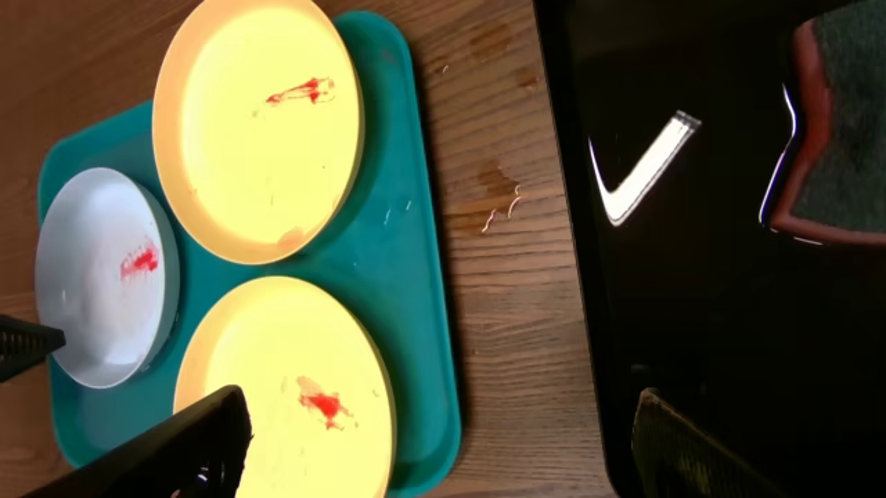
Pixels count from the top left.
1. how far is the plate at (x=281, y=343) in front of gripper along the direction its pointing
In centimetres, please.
~18.0 centimetres.
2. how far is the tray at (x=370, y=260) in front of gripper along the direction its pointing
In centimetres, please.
~18.8 centimetres.
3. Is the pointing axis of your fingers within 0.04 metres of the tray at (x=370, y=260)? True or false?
False.
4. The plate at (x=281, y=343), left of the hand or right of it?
Left.
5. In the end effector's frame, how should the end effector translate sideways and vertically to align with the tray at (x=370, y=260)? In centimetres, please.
Left 4.5 centimetres and down 5.7 centimetres.
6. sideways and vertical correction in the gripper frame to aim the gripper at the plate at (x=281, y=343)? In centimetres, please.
Left 10.9 centimetres and down 11.7 centimetres.
